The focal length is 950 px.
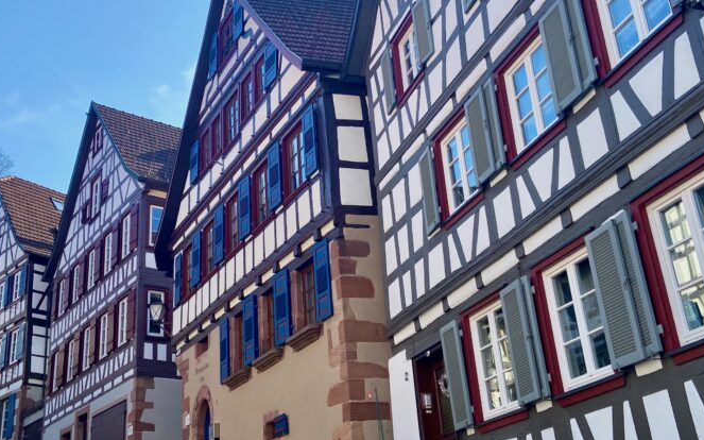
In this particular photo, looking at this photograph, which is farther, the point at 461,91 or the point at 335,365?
the point at 335,365

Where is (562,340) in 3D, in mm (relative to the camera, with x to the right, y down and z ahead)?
(2086, 1195, 9579)

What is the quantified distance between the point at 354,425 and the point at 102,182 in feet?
56.9

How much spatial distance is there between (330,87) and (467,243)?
17.4ft

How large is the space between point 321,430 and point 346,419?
925 mm

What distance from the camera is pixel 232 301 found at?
1858 cm

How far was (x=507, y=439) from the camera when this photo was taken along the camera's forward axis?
34.6 ft

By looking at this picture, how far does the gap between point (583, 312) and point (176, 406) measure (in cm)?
1653

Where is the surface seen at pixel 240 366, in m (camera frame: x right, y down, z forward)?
(-2.12, 2.77, 17.97)

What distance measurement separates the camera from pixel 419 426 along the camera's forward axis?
12589mm

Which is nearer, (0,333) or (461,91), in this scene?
(461,91)

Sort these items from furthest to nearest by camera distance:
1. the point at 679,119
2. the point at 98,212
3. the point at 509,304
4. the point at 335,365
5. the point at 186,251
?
1. the point at 98,212
2. the point at 186,251
3. the point at 335,365
4. the point at 509,304
5. the point at 679,119

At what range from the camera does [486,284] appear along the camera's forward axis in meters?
11.1

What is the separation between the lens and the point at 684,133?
311 inches

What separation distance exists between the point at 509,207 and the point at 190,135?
508 inches

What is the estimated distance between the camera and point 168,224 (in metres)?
23.0

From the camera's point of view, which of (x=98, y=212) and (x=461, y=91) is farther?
(x=98, y=212)

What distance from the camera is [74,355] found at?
28214mm

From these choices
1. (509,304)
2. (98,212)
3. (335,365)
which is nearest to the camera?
(509,304)

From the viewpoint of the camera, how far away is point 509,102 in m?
10.9

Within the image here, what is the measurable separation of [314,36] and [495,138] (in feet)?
25.1

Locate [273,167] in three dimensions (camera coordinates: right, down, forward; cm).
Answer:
(-144, -97, 1729)

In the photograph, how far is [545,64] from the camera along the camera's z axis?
33.7ft
